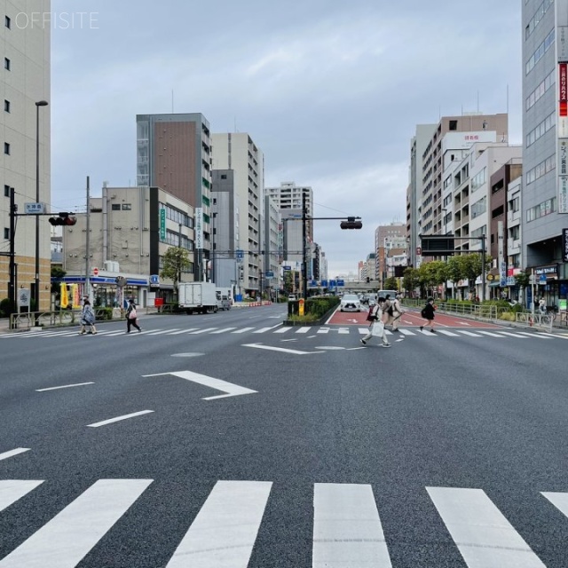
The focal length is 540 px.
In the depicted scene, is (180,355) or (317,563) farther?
(180,355)

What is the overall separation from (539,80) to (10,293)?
144ft

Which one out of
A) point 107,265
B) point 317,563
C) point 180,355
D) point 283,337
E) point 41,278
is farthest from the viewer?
point 107,265

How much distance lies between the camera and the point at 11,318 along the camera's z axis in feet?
92.5

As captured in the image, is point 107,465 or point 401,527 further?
point 107,465

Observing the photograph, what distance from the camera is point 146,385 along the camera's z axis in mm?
9906

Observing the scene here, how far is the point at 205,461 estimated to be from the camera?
5199mm

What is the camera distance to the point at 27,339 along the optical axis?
895 inches

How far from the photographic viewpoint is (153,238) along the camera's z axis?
70.4m

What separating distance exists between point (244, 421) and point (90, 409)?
2.40 metres

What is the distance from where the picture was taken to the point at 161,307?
54375mm

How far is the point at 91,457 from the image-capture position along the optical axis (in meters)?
5.33

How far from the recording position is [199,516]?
12.6ft

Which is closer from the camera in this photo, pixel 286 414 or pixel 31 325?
pixel 286 414

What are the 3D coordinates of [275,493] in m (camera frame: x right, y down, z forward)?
(-0.07, 1.68, 4.33)

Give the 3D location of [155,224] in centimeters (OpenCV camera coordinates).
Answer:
(-1671, -769, 7019)

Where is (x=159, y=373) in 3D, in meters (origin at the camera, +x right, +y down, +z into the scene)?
(-2.68, 1.91, 11.56)

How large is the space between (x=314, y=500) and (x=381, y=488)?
0.64 m

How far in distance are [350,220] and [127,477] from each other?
1017 inches

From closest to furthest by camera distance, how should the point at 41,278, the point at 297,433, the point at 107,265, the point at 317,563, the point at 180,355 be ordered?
the point at 317,563 → the point at 297,433 → the point at 180,355 → the point at 41,278 → the point at 107,265

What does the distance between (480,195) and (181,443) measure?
232 ft

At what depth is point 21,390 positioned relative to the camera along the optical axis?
959 centimetres

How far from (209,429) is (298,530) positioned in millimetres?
3058
